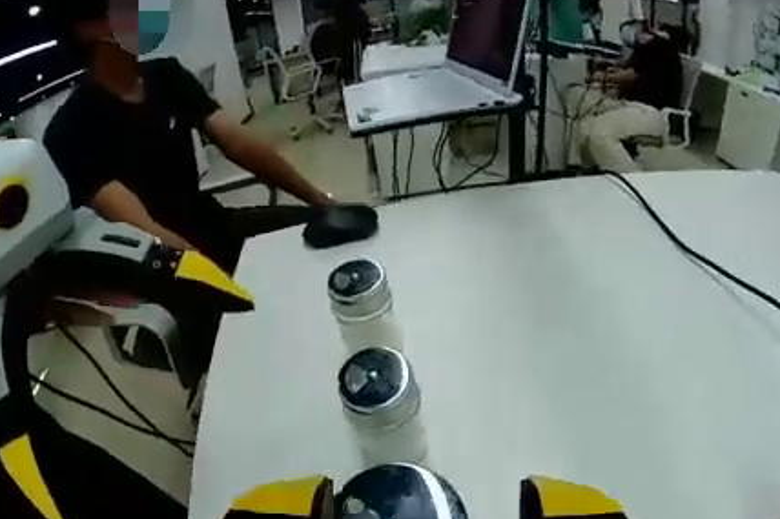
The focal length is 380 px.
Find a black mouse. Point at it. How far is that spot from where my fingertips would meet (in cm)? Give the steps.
Where the fingertips would meet: pixel (457, 464), depth ≈ 12.8 cm
Black mouse: pixel (347, 223), depth ≈ 47.5 cm
Forward = object depth - fingertip depth = 47.5 - 12.8 = 34.7 cm
Right of the fingertips ≈ -11.1 cm
Down from the fingertips ≈ -16.4 cm
Straight-line distance = √(forward² + right² + down²) = √(34.7² + (-11.1)² + (-16.4)²) = 40.0 cm
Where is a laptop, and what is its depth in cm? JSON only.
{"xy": [472, 82], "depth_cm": 59.8}
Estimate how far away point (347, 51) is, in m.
3.064
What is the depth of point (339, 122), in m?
3.421
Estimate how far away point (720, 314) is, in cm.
32.7
